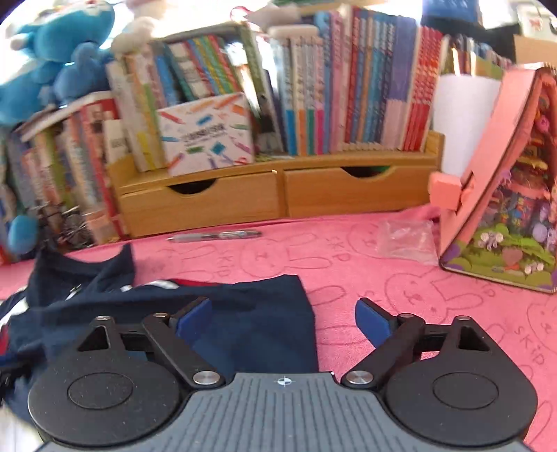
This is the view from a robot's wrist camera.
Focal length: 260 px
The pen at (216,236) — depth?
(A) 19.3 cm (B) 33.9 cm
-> (B)
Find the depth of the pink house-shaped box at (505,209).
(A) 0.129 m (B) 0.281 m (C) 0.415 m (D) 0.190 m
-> (D)
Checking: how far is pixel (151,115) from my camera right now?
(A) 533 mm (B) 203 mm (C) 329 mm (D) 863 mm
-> (C)
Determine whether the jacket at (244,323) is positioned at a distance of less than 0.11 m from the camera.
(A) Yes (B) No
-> (B)
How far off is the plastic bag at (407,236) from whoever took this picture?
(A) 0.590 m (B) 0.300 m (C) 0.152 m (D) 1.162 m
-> (B)
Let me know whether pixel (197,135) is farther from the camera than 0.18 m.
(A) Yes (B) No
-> (A)
